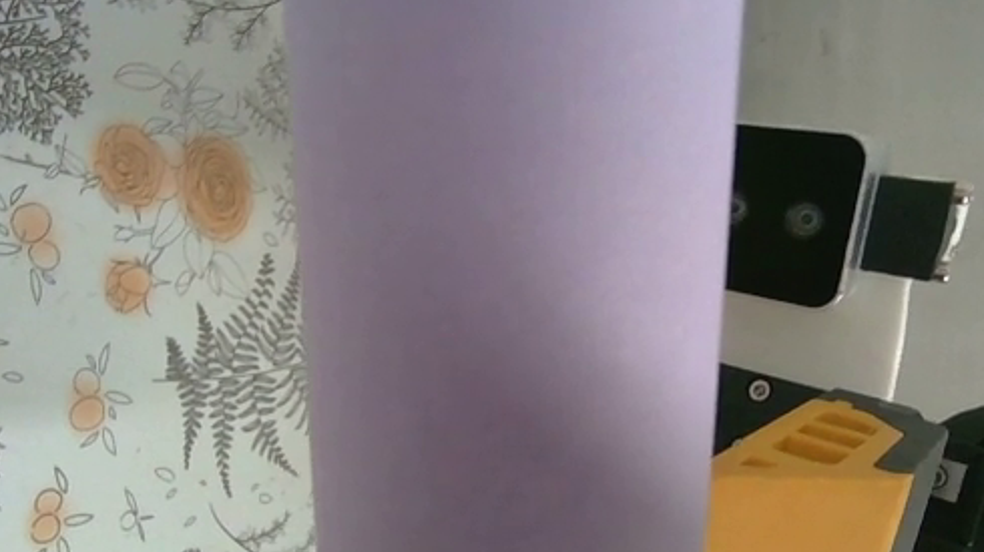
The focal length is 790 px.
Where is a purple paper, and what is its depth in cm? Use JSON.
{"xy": [513, 53], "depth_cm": 4.3}
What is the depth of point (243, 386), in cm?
31.8
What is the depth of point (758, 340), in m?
0.21
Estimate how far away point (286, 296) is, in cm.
34.1
